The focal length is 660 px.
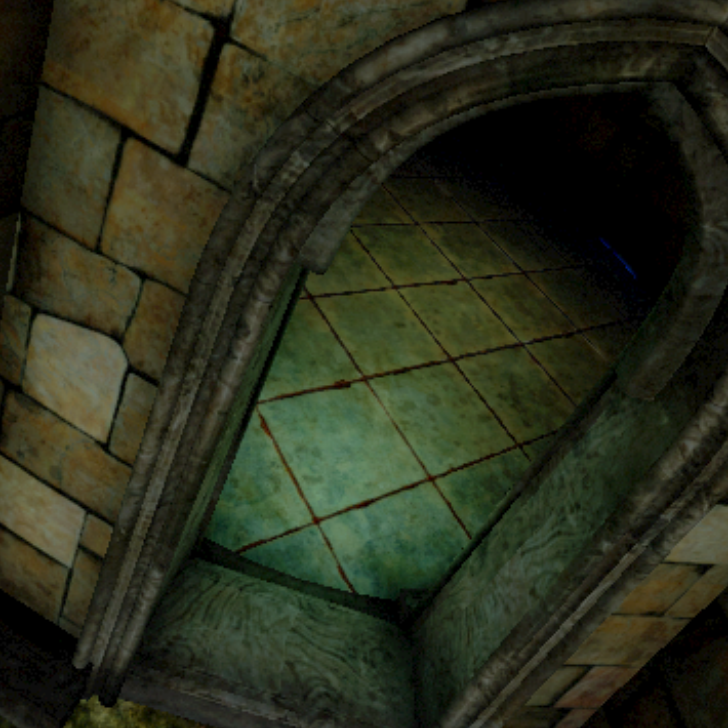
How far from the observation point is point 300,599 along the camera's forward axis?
4.25m

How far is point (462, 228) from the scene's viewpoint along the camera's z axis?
888 cm

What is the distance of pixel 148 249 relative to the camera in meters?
2.25

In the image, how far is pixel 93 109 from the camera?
2.06 m

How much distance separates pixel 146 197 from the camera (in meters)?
2.15

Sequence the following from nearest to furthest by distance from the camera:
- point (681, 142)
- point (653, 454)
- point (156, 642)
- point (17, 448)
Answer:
point (681, 142)
point (653, 454)
point (17, 448)
point (156, 642)

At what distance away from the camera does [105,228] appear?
7.48 ft

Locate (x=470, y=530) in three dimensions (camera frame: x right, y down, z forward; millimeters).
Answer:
(864, 1281, 5394)

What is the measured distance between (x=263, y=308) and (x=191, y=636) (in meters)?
2.46

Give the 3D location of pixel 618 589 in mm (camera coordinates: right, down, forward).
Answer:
(1060, 914, 2804)

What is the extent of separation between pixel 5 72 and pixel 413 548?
4.11 m

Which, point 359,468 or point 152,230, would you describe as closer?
point 152,230

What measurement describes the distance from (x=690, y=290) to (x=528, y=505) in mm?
1487

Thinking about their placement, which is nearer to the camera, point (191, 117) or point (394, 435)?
point (191, 117)

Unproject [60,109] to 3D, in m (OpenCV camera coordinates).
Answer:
(-0.98, -0.83, 2.11)

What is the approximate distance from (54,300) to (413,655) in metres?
2.99

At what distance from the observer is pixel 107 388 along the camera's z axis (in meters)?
2.67

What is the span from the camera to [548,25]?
1480 mm

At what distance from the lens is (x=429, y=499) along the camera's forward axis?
5.46 m

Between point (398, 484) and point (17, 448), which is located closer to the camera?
point (17, 448)

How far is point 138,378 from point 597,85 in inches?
75.6

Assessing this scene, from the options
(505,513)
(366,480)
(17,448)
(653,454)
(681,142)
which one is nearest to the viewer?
(681,142)

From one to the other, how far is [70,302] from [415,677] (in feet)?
9.72
